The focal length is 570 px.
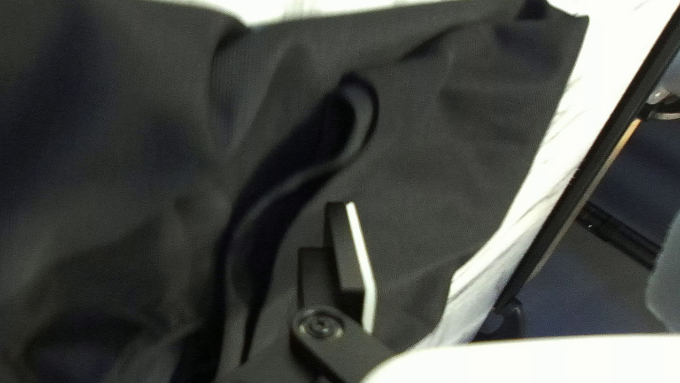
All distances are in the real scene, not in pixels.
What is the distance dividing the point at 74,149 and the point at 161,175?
21 mm

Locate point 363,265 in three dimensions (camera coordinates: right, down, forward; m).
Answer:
(0.005, 0.015, 0.116)

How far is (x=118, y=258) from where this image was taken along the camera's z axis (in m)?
0.16

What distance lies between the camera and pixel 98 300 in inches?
6.23

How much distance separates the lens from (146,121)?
0.11 meters

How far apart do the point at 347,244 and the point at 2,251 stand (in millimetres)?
72

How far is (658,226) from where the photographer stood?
91.5 centimetres

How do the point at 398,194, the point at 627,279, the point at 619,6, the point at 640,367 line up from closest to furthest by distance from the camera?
the point at 640,367 → the point at 398,194 → the point at 619,6 → the point at 627,279

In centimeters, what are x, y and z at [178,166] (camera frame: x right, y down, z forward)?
(-3.7, -0.6, 12.6)

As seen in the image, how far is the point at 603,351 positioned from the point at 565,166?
0.45 metres

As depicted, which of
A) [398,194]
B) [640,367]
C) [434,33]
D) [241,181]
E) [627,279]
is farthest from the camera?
[627,279]

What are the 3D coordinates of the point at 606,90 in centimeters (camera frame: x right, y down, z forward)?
(19.5, -7.5, 44.6)

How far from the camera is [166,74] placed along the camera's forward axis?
11.3cm

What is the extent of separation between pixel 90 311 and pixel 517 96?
18.8 cm

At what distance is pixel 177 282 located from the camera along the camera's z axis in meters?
0.18

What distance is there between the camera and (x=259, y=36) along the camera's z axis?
0.14 meters

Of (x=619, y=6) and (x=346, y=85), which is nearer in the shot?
(x=346, y=85)

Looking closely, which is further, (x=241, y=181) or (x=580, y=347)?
(x=241, y=181)

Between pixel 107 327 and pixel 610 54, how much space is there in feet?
1.21

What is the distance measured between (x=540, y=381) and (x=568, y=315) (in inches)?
31.95

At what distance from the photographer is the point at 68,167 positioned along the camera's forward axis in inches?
4.30

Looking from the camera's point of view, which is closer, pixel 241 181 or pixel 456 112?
pixel 241 181

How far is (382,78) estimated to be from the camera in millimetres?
188
